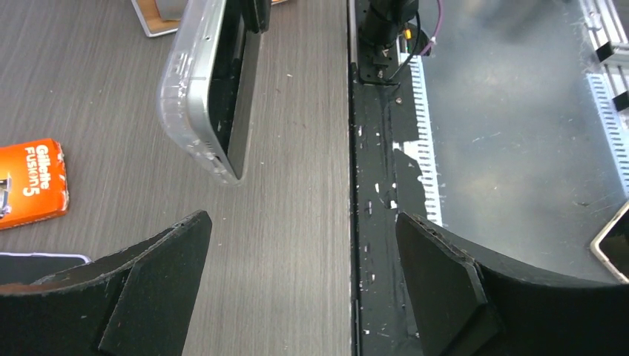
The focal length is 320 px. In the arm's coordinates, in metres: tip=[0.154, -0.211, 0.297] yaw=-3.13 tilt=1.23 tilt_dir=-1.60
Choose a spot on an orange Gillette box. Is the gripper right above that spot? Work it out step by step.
Orange Gillette box: at (33, 187)
Going straight down, the gripper lands at: (285, 269)
Gap right in the picture ≈ -0.313 m
Gap up in the picture ≈ 0.092 m
Picture right, in the arm's axes = (cos(yaw), sin(yaw)) = (cos(-3.13), sin(-3.13)) = (-1.000, -0.012)
Picture up, in the arm's axes = (-sin(yaw), cos(yaw)) = (0.012, -1.000)
Move = gap right × picture right + gap up × picture up = -0.313 × (-1.000, -0.012) + 0.092 × (0.012, -1.000) = (0.314, -0.088) m
Goal = tip + move = (0.154, -0.211) + (0.314, -0.088) = (0.468, -0.299) m
Distance to move = √(0.314² + (-0.088)²) = 0.326 m
Lined up (within 0.02 m)? 0.326 ≥ 0.02, so no
